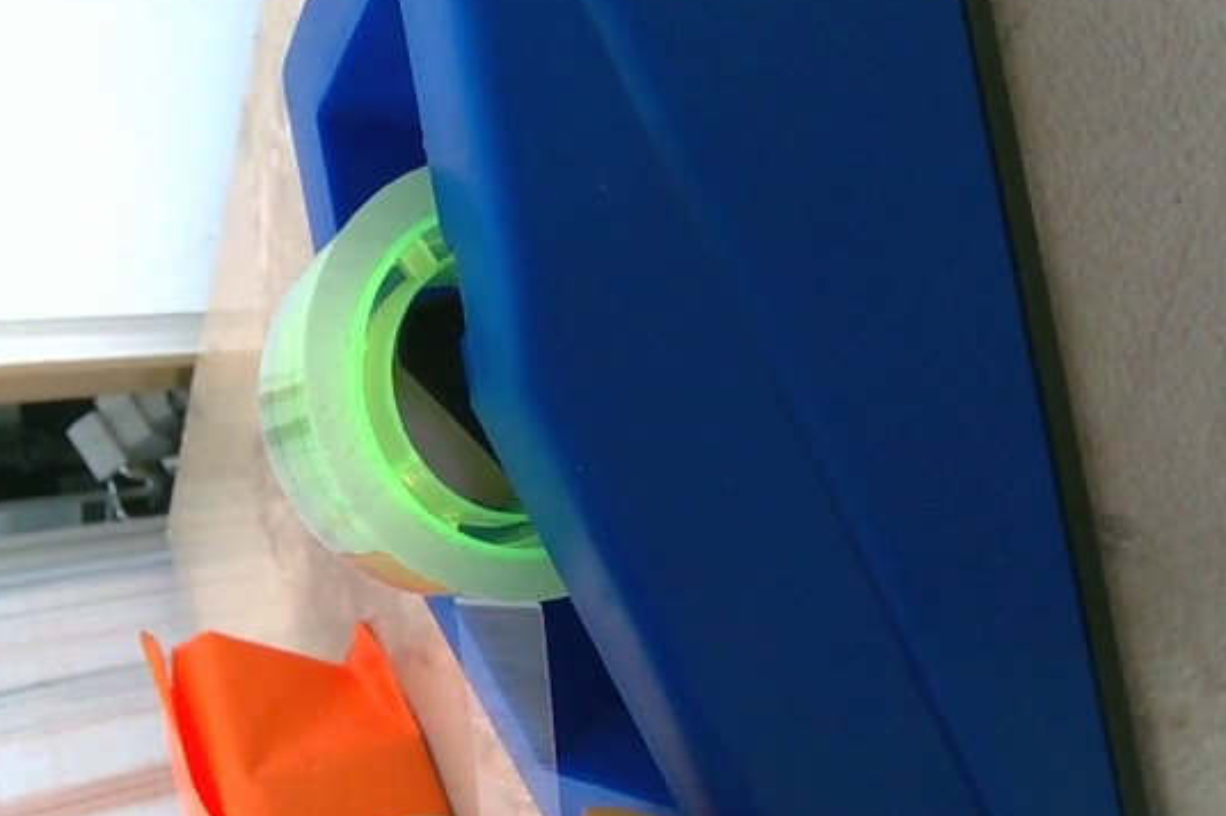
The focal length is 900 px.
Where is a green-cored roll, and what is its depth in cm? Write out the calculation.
Position in the image: (387, 396)
Edge pixels: (326, 246), (440, 594)
Size in pixels = √((440 − 326)² + (594 − 246)²) = 366 px
True size ≈ 3.4 cm
Distance = focal length × true size ÷ size in pixels = 900 × 3.4 ÷ 366 = 8.4 cm
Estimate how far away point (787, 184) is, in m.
0.084
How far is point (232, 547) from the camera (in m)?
0.601
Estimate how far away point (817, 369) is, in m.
0.084
